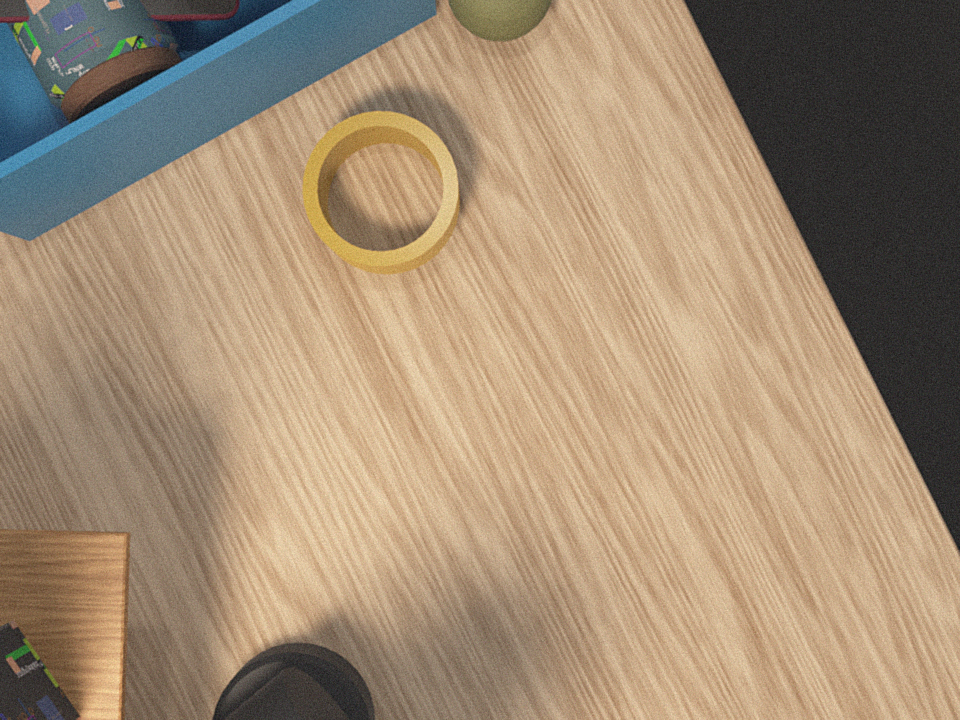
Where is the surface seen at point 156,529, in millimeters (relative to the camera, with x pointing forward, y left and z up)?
(719, 207, -108)

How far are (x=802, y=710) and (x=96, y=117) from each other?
0.553 m

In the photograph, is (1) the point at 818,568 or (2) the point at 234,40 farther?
(1) the point at 818,568

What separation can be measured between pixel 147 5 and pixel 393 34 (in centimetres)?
15.2

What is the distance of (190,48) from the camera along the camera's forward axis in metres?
0.724

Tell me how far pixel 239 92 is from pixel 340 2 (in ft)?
0.296

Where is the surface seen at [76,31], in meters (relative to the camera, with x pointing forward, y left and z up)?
(0.640, 0.229, 0.187)

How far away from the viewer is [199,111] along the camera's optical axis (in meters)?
0.667

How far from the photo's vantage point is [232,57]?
0.617 m

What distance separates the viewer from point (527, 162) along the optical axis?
0.725 m

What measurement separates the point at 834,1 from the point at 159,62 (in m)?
1.058

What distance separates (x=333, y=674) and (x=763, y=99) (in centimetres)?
102.9

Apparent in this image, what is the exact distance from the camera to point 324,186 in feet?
2.310

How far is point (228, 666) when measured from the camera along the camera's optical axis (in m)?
0.716

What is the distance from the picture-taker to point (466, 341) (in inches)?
28.43

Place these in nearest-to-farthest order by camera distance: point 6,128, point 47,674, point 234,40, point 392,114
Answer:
point 47,674
point 234,40
point 392,114
point 6,128

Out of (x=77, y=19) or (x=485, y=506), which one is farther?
(x=485, y=506)

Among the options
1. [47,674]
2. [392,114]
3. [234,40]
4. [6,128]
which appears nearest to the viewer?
[47,674]

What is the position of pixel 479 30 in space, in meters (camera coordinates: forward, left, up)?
(0.687, 0.000, 0.201)

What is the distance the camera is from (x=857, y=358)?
0.722 meters

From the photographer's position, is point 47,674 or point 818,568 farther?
point 818,568

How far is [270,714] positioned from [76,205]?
1.106ft

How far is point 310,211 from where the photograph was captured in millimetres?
676
